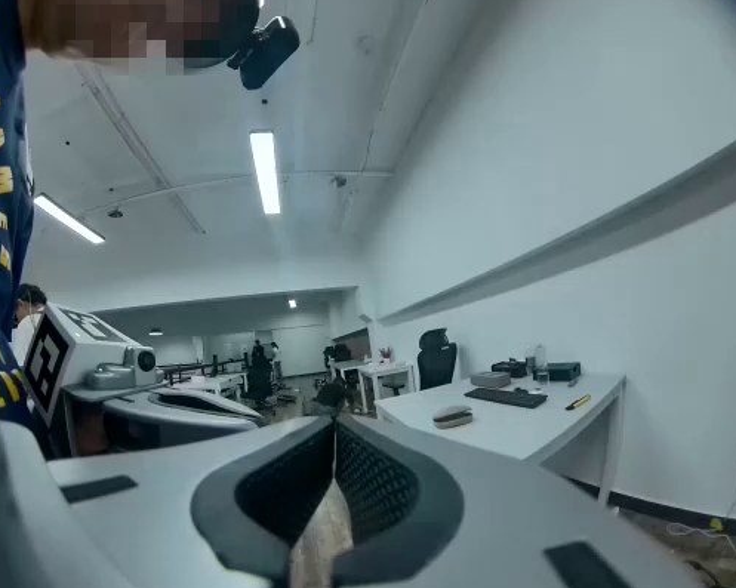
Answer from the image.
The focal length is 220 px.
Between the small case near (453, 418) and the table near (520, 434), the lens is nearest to the table.
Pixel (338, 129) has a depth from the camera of 1.97 metres.
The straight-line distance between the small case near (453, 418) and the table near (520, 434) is 0.26 metres.
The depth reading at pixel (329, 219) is 3.72 metres.
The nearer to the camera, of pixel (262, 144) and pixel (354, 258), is pixel (262, 144).
